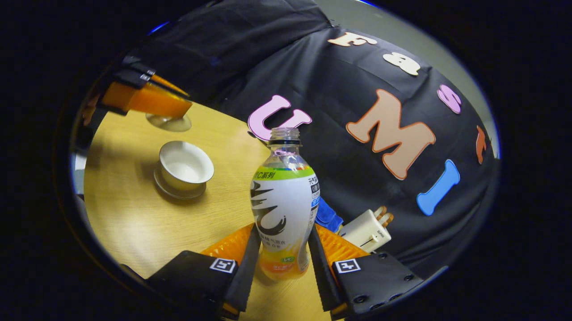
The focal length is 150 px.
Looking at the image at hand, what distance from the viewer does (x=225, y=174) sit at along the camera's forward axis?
33.6 cm

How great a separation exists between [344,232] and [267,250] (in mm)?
374

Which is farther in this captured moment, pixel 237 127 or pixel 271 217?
pixel 237 127

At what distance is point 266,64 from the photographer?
74.4 centimetres

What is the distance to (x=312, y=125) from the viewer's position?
0.690 m

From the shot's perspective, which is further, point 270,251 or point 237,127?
point 237,127

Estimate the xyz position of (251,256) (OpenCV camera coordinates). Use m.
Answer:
(-0.025, 0.073, 0.078)

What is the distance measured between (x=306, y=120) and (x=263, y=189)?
67.6 centimetres

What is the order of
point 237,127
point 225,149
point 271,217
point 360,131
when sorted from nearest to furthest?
point 271,217 < point 225,149 < point 360,131 < point 237,127

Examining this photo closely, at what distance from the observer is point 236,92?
2.755 feet

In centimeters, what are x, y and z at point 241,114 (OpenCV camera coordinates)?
(-29.8, -37.2, 85.5)

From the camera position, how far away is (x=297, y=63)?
696 millimetres

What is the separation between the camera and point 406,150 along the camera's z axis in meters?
0.442

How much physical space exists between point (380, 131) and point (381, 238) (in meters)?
0.474

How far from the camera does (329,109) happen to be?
2.097 feet

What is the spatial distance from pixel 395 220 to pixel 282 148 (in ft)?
2.097

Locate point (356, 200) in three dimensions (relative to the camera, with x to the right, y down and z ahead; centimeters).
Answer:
(29.9, 18.1, 55.4)

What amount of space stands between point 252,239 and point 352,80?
0.827 meters

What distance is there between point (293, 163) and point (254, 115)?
80.1cm

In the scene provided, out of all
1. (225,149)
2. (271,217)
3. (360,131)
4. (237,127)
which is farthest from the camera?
(237,127)

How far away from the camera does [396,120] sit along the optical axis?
465 mm

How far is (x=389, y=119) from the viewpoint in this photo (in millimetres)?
482

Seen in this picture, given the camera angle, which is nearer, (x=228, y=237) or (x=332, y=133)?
(x=228, y=237)
